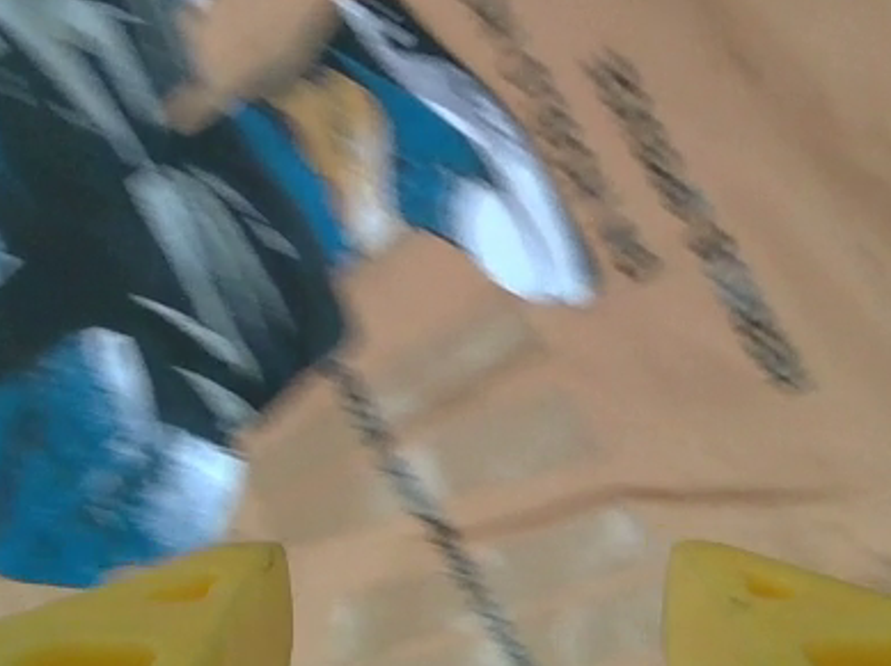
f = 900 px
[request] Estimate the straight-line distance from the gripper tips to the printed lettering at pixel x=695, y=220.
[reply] Around 10.5 cm
